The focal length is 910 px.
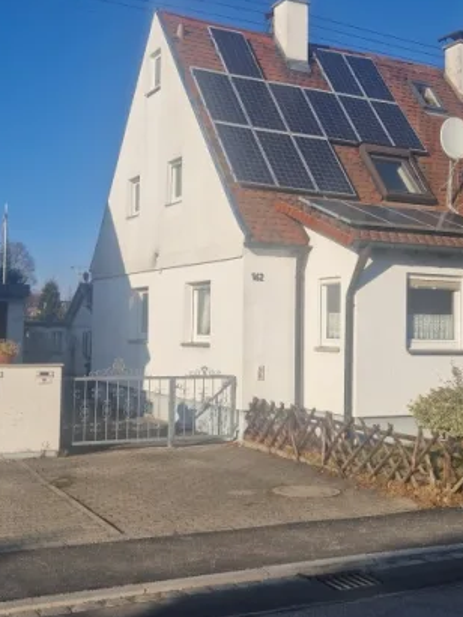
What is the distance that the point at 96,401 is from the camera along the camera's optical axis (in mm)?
15402

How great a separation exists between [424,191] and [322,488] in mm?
8666

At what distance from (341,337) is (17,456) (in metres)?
5.36

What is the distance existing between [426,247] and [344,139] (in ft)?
15.9

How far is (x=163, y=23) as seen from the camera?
65.5 ft

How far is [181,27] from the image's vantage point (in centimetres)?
1974

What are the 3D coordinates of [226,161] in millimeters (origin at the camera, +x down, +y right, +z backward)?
(-2719, -97, -16894)

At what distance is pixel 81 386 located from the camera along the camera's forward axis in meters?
15.6

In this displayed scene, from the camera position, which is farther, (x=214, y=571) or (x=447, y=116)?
(x=447, y=116)

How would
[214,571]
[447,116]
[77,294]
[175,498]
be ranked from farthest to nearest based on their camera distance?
[77,294] → [447,116] → [175,498] → [214,571]

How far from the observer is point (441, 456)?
38.2ft

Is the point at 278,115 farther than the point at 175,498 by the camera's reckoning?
Yes

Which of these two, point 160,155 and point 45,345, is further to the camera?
point 45,345

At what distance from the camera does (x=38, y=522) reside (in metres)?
9.88

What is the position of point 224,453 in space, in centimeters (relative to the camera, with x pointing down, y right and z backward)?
(234, -11, -1479)

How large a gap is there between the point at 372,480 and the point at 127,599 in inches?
211

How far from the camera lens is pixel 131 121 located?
71.6 feet

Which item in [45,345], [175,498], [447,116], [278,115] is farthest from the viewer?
[45,345]

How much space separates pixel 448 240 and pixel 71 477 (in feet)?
23.7

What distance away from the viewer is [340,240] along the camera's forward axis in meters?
14.6

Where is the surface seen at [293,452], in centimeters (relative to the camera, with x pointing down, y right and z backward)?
(221, 96, -1410)

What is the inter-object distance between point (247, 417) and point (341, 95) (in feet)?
27.1

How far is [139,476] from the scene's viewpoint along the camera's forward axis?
12706 mm
